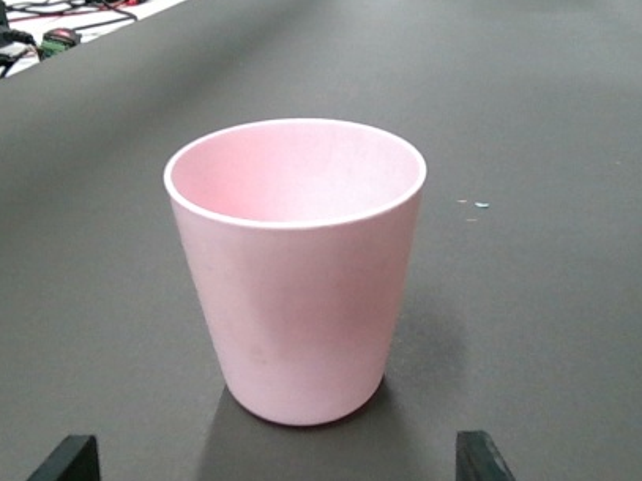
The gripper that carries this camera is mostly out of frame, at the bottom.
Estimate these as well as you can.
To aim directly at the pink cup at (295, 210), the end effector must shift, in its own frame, up.
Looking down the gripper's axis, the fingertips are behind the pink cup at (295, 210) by 2.6 in.
